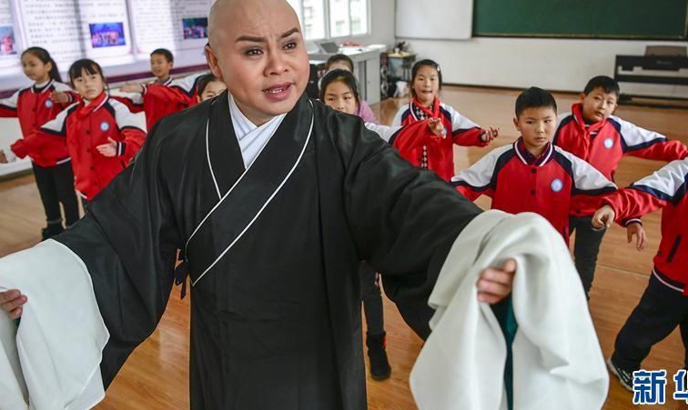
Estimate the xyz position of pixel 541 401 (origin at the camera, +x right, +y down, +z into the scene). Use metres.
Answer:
(0.25, 0.25, 0.70)

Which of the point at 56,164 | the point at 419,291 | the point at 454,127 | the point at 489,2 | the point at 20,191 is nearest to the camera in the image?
the point at 419,291

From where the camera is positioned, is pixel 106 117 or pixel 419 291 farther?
pixel 106 117

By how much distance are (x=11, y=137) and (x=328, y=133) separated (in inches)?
213

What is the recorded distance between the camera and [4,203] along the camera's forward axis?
484 cm

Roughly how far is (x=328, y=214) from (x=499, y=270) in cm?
48

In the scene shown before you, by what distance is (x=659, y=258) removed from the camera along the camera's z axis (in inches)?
80.9

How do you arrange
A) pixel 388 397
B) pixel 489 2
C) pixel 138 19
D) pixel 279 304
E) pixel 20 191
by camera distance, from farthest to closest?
pixel 489 2 > pixel 138 19 > pixel 20 191 > pixel 388 397 > pixel 279 304

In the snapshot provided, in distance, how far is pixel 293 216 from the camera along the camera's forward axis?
110 centimetres

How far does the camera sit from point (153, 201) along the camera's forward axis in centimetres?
118

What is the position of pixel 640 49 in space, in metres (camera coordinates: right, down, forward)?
(4.51, -2.37, 8.38)

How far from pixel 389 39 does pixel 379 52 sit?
8.15ft

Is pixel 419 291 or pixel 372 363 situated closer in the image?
pixel 419 291

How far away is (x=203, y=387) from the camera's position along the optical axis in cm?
131

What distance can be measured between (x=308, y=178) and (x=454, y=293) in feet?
1.48

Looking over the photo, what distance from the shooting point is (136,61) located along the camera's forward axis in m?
6.30

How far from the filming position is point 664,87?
819 cm

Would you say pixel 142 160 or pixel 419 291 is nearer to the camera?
pixel 419 291

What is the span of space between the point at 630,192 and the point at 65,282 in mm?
1722

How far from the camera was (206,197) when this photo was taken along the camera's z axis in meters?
1.13

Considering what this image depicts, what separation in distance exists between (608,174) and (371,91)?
604 centimetres

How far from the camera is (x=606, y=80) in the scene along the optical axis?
2.73 m

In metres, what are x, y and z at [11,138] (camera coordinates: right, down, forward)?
(-3.17, -0.63, 5.49)
